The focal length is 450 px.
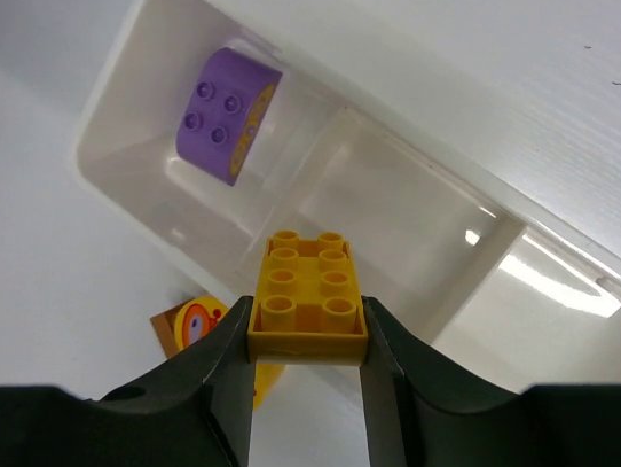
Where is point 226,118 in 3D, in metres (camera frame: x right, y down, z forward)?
(-0.041, -0.055, 0.218)

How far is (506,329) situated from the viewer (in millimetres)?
210

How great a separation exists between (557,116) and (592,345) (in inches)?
4.11

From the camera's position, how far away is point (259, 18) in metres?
0.229

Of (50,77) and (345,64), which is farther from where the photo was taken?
(50,77)

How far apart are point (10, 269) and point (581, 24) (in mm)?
347

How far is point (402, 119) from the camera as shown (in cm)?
21.5

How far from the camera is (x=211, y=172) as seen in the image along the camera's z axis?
0.766ft

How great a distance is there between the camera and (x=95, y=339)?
0.282 m

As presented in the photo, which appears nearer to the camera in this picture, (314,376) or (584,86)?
(584,86)

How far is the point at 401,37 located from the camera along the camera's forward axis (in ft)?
0.693

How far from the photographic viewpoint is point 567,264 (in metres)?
0.199

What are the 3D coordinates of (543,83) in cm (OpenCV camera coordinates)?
(10.3, -6.6, 19.7)

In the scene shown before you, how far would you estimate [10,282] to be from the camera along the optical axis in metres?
0.296

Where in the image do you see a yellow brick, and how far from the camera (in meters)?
(308, 293), 0.135 meters

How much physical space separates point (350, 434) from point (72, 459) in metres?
0.227

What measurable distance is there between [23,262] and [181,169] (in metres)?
0.133

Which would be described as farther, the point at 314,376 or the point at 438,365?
the point at 314,376
